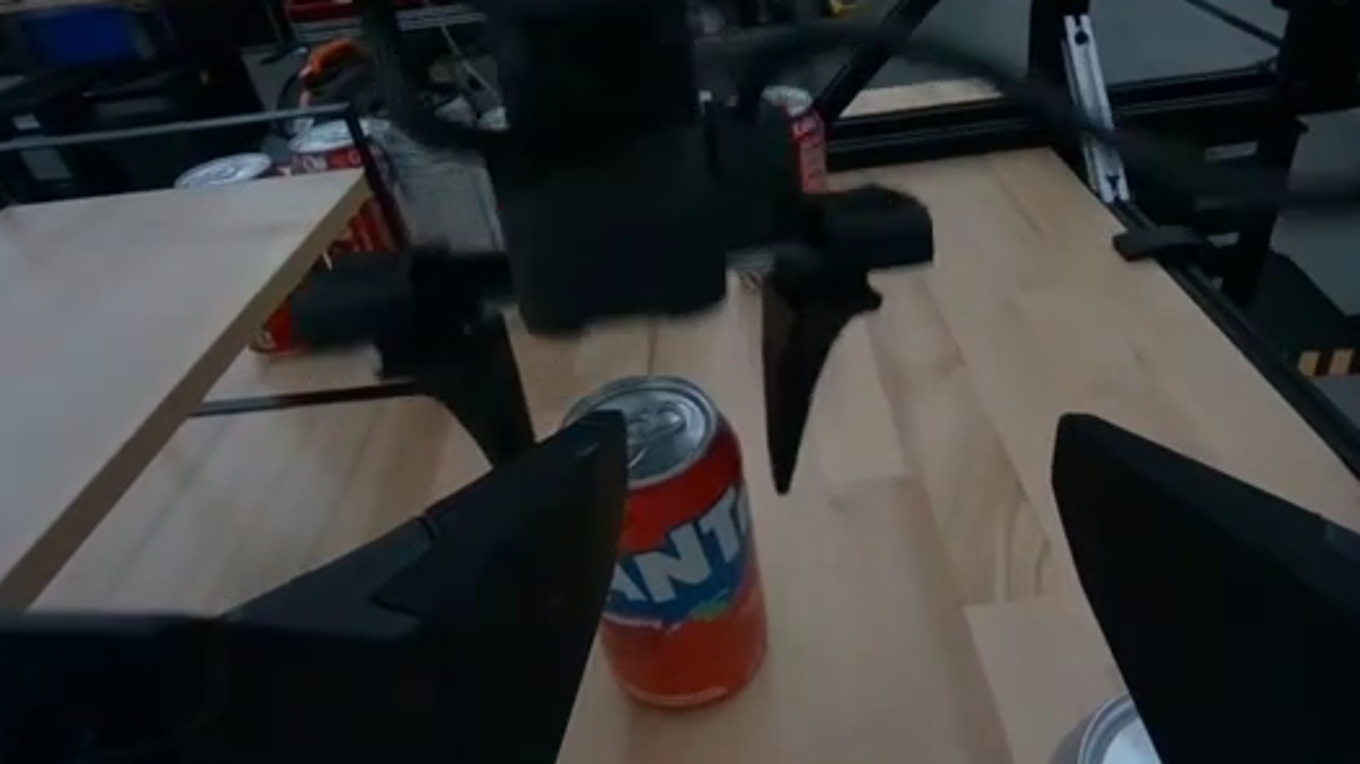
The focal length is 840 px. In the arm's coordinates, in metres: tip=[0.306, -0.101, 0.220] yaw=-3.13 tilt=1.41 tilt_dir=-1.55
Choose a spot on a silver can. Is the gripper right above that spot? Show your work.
Silver can: pixel (1115, 721)
Going straight down, the gripper lands: below the picture
Offset right in the picture ≈ 0.057 m
Offset up in the picture ≈ 0.029 m
Picture right, in the arm's axes = (cos(yaw), sin(yaw)) = (cos(-3.13), sin(-3.13)) = (-1.000, -0.012)
Picture up, in the arm's axes = (-sin(yaw), cos(yaw)) = (0.012, -1.000)
Move = offset right × picture right + offset up × picture up = 0.057 × (-1.000, -0.012) + 0.029 × (0.012, -1.000) = (-0.057, -0.030) m
Target = tip + move = (0.306, -0.101) + (-0.057, -0.030) = (0.249, -0.131) m
Distance to move = √((-0.057)² + (-0.030)²) = 0.064 m
Lined up (within 0.02 m)? 0.064 ≥ 0.02, so no
